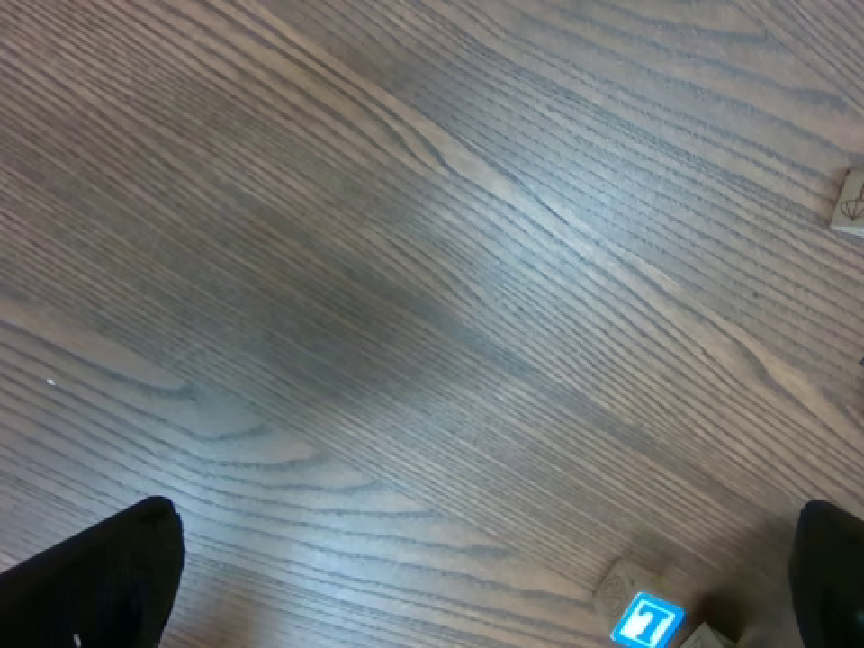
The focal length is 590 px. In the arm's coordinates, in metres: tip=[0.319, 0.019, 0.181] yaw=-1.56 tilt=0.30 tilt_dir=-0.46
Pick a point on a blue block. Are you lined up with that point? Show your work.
Blue block: pixel (650, 620)
Going straight down, the gripper lands at: (423, 322)
Gap right in the image ~ 0.112 m
Gap up in the image ~ -0.151 m
Image right, in the arm's axes = (cos(yaw), sin(yaw)) = (cos(-1.56), sin(-1.56)) = (0.011, -1.000)
Image up, in the arm's axes = (-sin(yaw), cos(yaw)) = (1.000, 0.011)
Move = gap right * image right + gap up * image up = 0.112 * (0.011, -1.000) + (-0.151) * (1.000, 0.011) = (-0.150, -0.114) m
Goal = tip + move = (0.319, 0.019) + (-0.150, -0.114) = (0.169, -0.095) m
Length of the move = sqrt((-0.150)**2 + (-0.114)**2) = 0.188 m
Lined up (within 0.02 m)? 0.188 >= 0.02, so no
